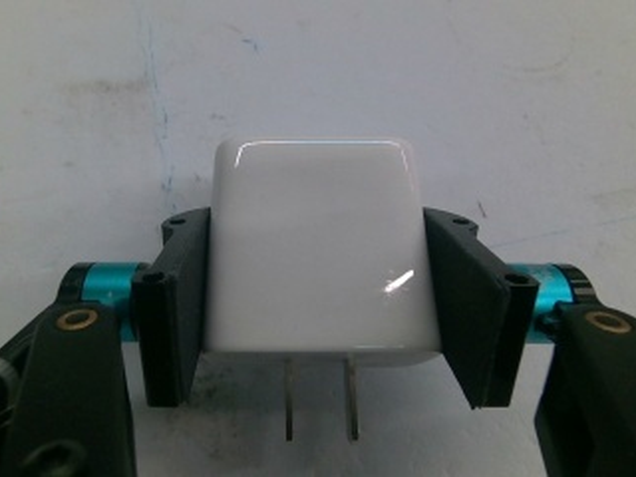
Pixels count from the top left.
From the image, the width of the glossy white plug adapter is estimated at 4.0 centimeters.
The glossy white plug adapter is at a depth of 7.7 centimeters.
